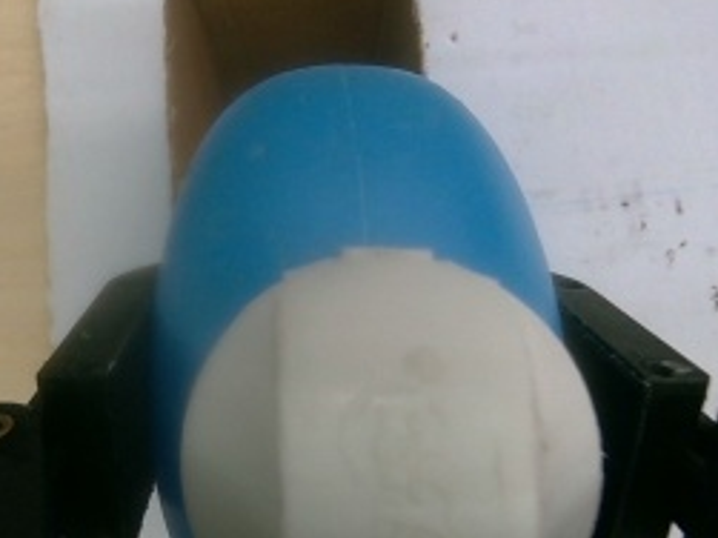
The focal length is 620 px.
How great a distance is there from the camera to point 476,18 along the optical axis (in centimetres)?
41.4

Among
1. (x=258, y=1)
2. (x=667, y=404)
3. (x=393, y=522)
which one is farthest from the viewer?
(x=258, y=1)

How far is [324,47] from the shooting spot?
1.125ft

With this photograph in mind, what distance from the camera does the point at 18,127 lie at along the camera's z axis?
1.364 ft

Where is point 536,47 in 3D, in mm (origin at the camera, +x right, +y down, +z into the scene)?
(110, -140, 413)

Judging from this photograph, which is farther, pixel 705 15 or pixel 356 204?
pixel 705 15

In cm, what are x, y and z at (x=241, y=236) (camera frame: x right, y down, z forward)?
(-1.5, -0.4, 7.9)

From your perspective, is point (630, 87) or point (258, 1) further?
point (630, 87)

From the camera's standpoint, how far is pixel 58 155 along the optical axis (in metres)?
0.41

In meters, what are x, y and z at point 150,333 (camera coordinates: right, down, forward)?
(-0.030, 0.009, 0.085)

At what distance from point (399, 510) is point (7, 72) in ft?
1.55

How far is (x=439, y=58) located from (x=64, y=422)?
15.08 inches

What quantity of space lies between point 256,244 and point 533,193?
35.2 centimetres

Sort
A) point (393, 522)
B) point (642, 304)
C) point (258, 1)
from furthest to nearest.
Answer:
point (642, 304), point (258, 1), point (393, 522)

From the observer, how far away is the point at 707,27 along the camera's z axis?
1.370ft

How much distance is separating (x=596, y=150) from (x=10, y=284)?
39.9cm

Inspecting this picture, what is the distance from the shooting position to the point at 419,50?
0.814 feet

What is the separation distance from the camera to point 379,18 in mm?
314

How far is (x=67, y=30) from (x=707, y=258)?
1.451 feet

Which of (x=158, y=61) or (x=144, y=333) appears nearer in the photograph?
(x=144, y=333)

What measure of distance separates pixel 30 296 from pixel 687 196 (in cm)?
43.2

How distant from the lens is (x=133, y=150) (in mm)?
407

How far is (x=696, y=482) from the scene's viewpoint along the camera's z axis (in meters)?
0.08
